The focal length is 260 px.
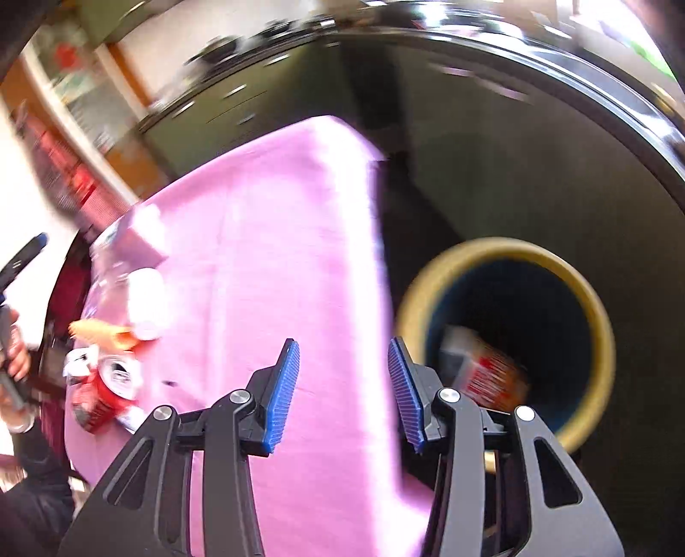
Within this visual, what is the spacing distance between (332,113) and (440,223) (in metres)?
1.188

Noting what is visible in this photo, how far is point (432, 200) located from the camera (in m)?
1.056

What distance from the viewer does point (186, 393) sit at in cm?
21.4

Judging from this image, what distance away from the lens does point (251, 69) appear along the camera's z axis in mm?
1152

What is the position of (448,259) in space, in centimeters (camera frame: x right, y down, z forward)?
(11.6, -2.5, 26.4)

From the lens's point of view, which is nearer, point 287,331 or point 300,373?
point 300,373

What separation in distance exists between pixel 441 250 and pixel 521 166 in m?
0.544

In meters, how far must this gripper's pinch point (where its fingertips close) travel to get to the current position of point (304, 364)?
0.083

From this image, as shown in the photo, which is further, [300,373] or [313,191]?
[313,191]

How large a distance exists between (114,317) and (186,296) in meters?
0.196

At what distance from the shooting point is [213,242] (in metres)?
0.311

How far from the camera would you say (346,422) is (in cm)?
17.0

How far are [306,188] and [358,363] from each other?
0.219 meters

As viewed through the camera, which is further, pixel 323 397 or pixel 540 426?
pixel 323 397

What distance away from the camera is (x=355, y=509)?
0.439ft

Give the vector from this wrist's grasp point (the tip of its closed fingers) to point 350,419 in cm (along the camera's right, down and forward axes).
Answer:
(0.7, 6.1, 4.1)

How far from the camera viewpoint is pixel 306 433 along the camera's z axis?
172mm

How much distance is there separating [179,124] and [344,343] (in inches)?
71.98

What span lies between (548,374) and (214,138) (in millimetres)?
1969

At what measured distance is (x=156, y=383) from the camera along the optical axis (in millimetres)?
229

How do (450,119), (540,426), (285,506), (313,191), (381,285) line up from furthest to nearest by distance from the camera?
(450,119) > (313,191) > (381,285) > (285,506) > (540,426)

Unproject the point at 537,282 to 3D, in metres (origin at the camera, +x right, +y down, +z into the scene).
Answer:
(0.238, -0.001, 0.253)

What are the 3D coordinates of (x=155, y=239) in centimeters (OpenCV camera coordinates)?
(-27.5, -6.4, 32.1)

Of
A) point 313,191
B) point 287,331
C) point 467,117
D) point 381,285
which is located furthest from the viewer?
point 467,117

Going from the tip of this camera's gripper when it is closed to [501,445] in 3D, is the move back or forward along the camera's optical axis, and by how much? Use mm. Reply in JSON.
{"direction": "back", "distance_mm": 68}

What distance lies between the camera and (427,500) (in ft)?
0.592

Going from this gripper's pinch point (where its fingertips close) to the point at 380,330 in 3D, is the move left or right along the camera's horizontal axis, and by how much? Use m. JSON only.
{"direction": "right", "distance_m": 0.033}
